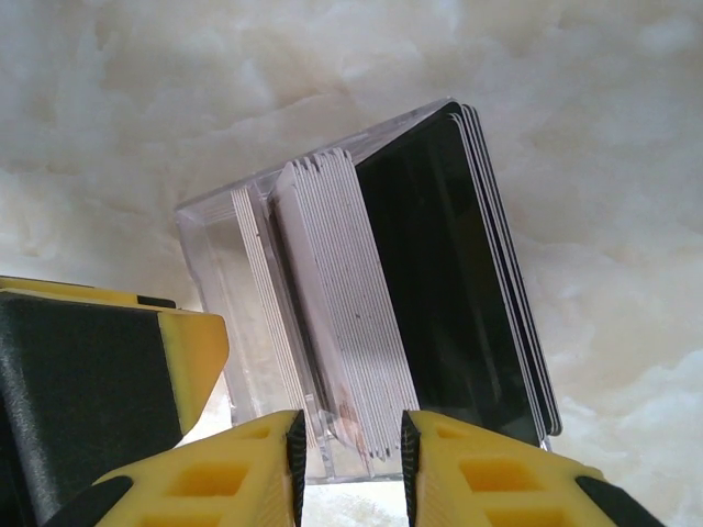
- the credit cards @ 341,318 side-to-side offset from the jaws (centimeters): left: 0.3
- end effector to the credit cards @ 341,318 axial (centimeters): 2.8
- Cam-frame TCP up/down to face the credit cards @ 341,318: up
